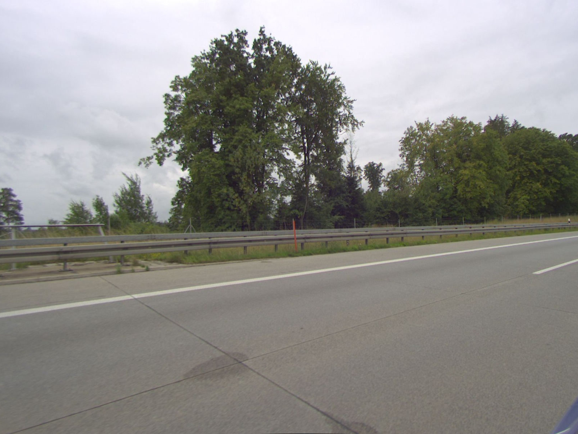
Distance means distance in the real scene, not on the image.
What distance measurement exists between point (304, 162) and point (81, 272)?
36.1 m

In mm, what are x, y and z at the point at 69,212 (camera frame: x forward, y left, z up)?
(38516, 22846, 466)

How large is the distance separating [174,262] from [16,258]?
359 centimetres

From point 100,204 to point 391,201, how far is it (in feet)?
124

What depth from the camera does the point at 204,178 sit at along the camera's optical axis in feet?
104

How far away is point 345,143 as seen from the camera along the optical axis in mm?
57619

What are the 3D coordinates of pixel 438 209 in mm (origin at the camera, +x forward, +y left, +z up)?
(53743, -22847, 1154)

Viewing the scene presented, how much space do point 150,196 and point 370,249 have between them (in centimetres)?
4426

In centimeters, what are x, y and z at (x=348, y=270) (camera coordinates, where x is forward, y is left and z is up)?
(944, -158, -136)

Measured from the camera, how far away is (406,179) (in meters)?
61.5

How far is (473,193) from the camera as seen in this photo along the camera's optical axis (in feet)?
177

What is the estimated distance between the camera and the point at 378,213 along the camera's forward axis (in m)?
51.8

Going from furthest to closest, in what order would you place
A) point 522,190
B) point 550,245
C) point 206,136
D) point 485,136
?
point 522,190, point 485,136, point 206,136, point 550,245

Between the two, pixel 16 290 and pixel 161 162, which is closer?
pixel 16 290

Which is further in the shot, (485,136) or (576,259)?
(485,136)

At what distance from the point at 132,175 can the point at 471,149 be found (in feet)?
177

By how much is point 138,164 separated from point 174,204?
558 cm

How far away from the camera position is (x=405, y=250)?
47.7ft

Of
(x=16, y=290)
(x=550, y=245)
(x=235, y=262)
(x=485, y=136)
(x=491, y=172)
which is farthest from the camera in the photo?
(x=485, y=136)

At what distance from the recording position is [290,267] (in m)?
9.88

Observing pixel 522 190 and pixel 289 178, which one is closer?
pixel 289 178

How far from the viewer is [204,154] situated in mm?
32517

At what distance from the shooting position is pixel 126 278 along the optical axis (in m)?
8.42
